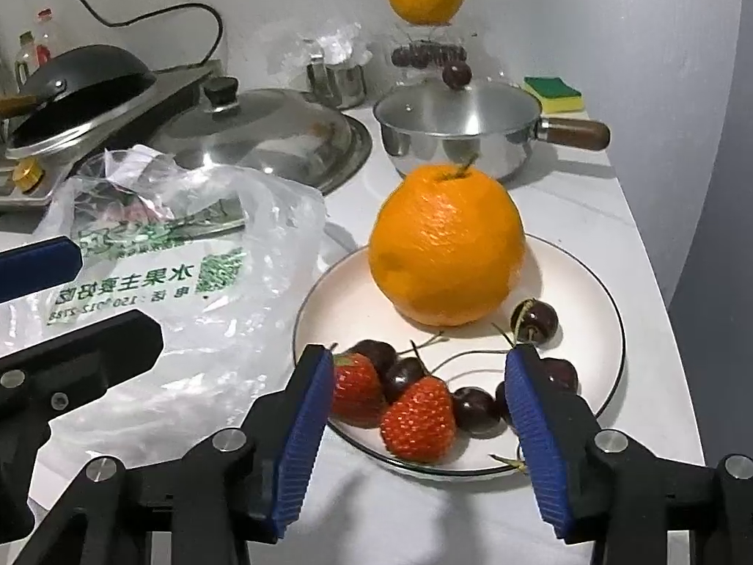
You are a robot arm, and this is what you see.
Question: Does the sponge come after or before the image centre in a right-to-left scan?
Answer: Before

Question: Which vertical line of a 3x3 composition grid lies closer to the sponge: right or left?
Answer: Right

